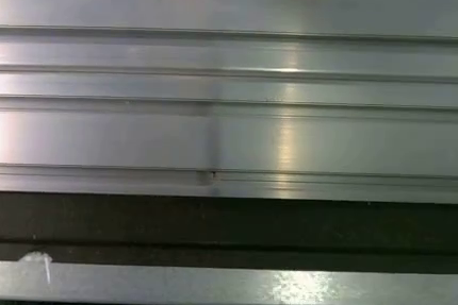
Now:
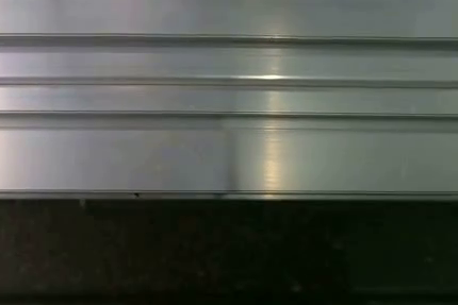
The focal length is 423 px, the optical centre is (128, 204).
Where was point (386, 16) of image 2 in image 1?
[446, 17]
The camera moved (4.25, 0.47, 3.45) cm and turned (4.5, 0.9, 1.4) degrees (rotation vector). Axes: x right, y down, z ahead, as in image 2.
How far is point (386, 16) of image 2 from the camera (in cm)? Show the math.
In image 1: (446, 17)
Lens distortion: too large to triangulate
Estimated depth ≈ 21.0 cm
